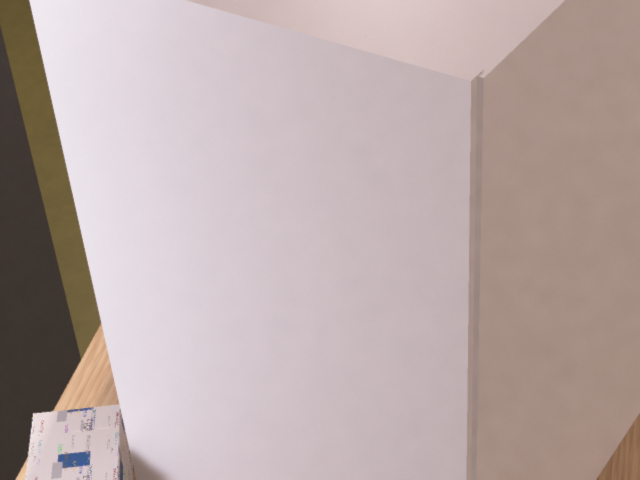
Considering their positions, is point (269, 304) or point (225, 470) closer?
point (269, 304)

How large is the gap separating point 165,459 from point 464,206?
421 mm

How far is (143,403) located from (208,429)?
0.204 ft

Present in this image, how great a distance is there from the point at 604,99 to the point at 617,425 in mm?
365

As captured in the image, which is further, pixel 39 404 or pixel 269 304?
pixel 39 404

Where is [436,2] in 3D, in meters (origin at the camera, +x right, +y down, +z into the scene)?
(0.060, -0.123, 0.673)

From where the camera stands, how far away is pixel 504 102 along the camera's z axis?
0.642 m

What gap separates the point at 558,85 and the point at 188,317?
301 mm

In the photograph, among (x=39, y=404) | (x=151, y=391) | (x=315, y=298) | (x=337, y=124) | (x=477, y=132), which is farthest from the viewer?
(x=39, y=404)

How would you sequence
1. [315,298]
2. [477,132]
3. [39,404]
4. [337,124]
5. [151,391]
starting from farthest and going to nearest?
1. [39,404]
2. [151,391]
3. [315,298]
4. [337,124]
5. [477,132]

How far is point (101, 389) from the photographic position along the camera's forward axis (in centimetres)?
115.1

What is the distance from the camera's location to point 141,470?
101.7 centimetres

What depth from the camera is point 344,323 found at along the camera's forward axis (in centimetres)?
76.6

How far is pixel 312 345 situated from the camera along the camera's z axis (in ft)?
2.613

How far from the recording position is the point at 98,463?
99.0 cm

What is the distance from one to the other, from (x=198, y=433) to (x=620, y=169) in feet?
1.152

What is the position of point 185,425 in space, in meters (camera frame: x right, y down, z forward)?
(-0.097, 0.134, 0.939)

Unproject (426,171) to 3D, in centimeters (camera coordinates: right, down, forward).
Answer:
(5.4, -3.5, 65.9)

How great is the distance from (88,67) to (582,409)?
0.430 metres

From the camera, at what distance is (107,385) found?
45.47 inches

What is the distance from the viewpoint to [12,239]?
174.0 cm

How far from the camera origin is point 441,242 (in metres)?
0.681
